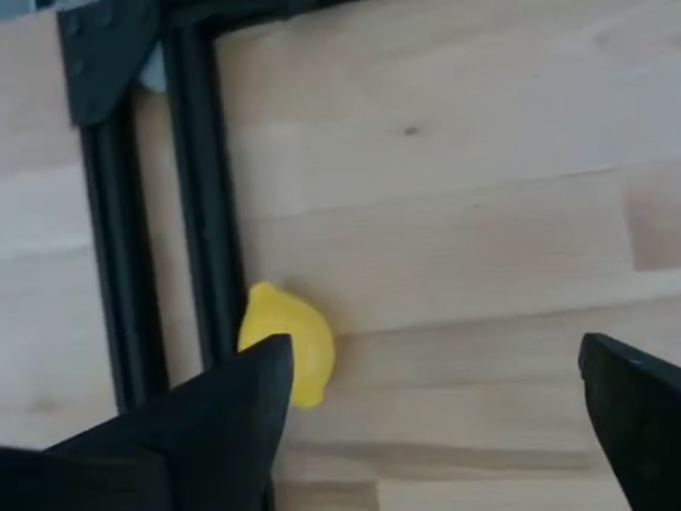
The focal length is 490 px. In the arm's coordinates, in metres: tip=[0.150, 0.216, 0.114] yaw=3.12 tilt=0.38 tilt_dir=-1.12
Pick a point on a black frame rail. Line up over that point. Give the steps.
Black frame rail: pixel (203, 256)
Spot straight below the gripper: (448, 309)
Offset right in the picture ≈ -0.123 m
Offset up in the picture ≈ 0.026 m
Picture right, in the arm's axes = (cos(yaw), sin(yaw)) = (cos(3.12), sin(3.12)) = (-1.000, 0.022)
Picture up, in the arm's axes = (-sin(yaw), cos(yaw)) = (-0.022, -1.000)
Move = offset right × picture right + offset up × picture up = -0.123 × (-1.000, 0.022) + 0.026 × (-0.022, -1.000) = (0.122, -0.029) m
New position = tip + move = (0.150, 0.216) + (0.122, -0.029) = (0.272, 0.187) m
Distance to move = √(0.122² + (-0.029)²) = 0.125 m
Already lined up (within 0.02 m)? 0.125 ≥ 0.02, so no
